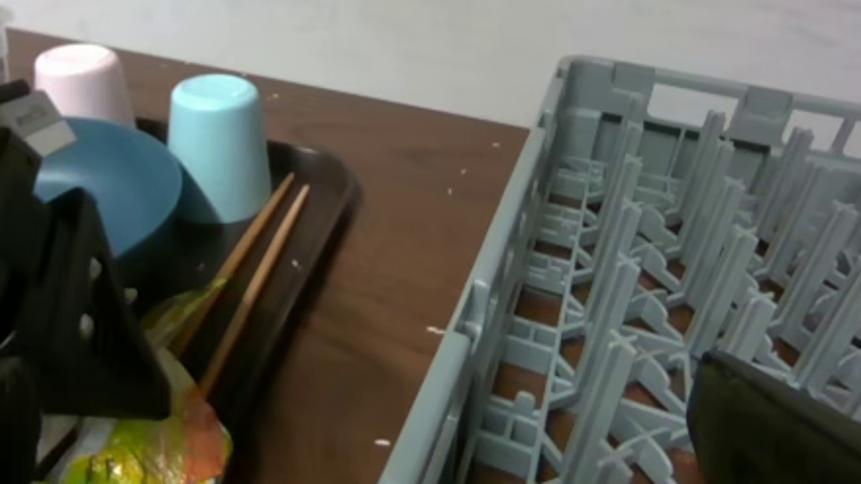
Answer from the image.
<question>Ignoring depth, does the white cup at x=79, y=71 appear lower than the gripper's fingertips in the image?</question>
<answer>no</answer>
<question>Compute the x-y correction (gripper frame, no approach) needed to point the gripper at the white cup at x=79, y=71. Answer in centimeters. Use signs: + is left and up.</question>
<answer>+20.2, -4.4</answer>
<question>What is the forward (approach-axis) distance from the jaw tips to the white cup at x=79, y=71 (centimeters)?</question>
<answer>35.7</answer>
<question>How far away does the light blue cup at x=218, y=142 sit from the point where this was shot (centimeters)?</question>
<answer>40.7</answer>
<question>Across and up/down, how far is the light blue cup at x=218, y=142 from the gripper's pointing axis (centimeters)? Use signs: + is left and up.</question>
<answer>+9.7, -7.7</answer>
